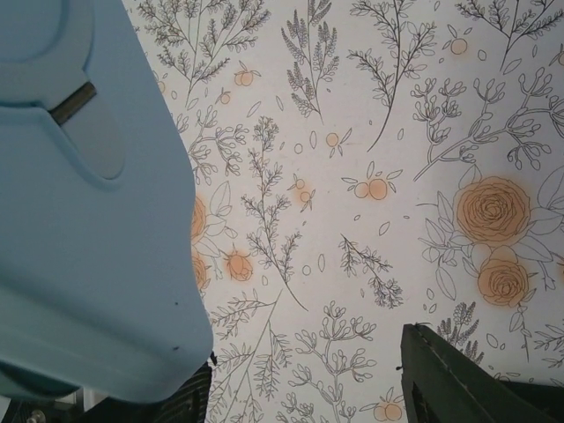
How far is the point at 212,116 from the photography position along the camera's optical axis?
26.7 cm

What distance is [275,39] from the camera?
0.250 metres

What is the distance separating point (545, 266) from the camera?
198 mm

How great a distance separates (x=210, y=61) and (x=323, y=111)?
91 millimetres

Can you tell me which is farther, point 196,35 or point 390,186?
point 196,35

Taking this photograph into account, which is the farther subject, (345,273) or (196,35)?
(196,35)

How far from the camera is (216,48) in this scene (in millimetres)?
265

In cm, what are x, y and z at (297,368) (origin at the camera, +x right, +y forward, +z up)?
(1.0, 24.9, -10.4)

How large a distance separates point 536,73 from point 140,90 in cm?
20.6

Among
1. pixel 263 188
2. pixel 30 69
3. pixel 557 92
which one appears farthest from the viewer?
pixel 263 188

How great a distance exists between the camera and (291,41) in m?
0.246

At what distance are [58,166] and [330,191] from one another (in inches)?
7.38

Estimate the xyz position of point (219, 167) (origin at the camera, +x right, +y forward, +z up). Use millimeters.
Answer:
(-43, 266, 30)

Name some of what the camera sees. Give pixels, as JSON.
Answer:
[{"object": "case", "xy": [42, 220]}]

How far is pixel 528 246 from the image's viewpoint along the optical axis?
20.1 centimetres

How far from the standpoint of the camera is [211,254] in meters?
0.270

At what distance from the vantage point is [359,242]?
234 millimetres

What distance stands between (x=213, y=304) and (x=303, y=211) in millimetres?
94
